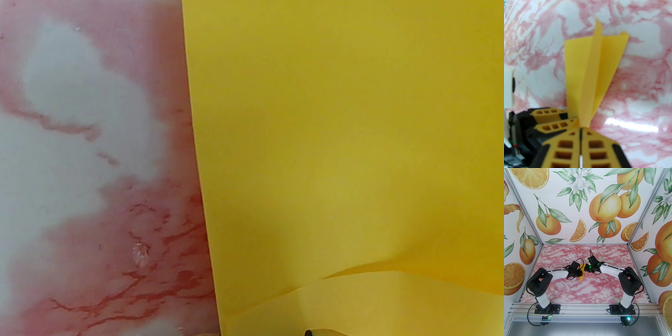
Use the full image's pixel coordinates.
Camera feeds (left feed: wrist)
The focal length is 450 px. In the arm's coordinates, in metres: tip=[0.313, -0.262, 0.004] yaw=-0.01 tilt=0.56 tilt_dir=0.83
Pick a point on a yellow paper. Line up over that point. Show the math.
Yellow paper: pixel (412, 54)
Going straight down, the gripper lands at: (238, 333)
Error right in the picture ≈ 0.036 m
Error up in the picture ≈ 0.062 m
Picture right, in the arm's axes = (cos(yaw), sin(yaw)) = (cos(-0.01), sin(-0.01)) = (1.000, -0.010)
Picture up, in the arm's axes = (-sin(yaw), cos(yaw)) = (0.010, 1.000)
Move = error right × picture right + error up × picture up = 0.036 × (1.000, -0.010) + 0.062 × (0.010, 1.000) = (0.037, 0.062) m
Target = tip + move = (0.313, -0.262) + (0.037, 0.062) = (0.350, -0.200) m
Distance to move = √(0.037² + 0.062²) = 0.072 m
Already lined up (within 0.02 m)? 0.072 ≥ 0.02, so no
